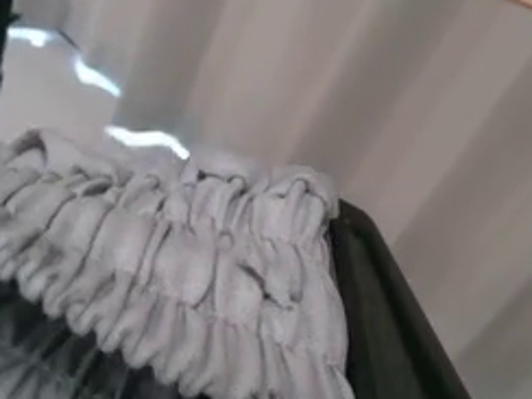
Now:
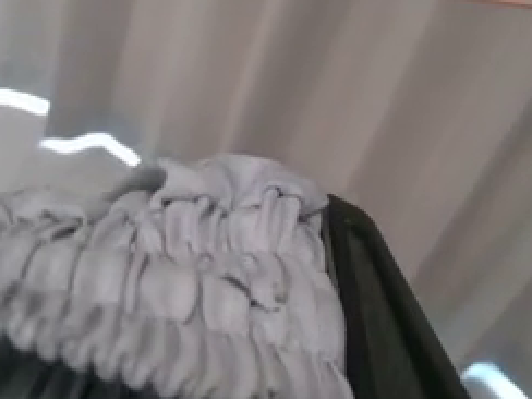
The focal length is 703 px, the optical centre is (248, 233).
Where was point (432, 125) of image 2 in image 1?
[513, 177]
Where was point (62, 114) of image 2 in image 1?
[133, 106]
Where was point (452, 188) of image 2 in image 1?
[524, 247]
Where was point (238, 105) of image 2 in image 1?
[309, 126]
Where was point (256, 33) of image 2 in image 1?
[339, 54]
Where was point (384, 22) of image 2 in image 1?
[479, 61]
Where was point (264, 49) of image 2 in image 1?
[346, 71]
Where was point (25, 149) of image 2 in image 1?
[82, 138]
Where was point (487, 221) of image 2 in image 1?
out of view
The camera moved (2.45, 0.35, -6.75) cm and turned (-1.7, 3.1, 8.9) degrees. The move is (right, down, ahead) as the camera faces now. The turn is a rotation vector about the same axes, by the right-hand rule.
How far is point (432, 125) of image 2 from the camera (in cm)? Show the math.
In image 1: (513, 177)
Lens distortion: small
With the camera's turn undone = (513, 177) rotated by (1.7, -3.1, -8.9) degrees = (458, 120)
Disparity in x = 458 - 432 = 26 px
Pixels from centre = 458 - 248 = 210 px
Depth = (focal length · move right - pixels from centre · move ahead) / disparity = (703 · 2.45 - 210 · (-6.75)) / 26 = (1722.35 - (-1417.5)) / 26 = 3139.85 / 26 = 120.8 cm
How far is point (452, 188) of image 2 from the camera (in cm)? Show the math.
In image 1: (524, 247)
Lens distortion: small
With the camera's turn undone = (524, 247) rotated by (1.7, -3.1, -8.9) degrees = (479, 187)
Disparity in x = 479 - 452 = 27 px
Pixels from centre = 479 - 248 = 231 px
Depth = (focal length · move right - pixels from centre · move ahead) / disparity = (703 · 2.45 - 231 · (-6.75)) / 27 = (1722.35 - (-1559.25)) / 27 = 3281.6 / 27 = 121.5 cm
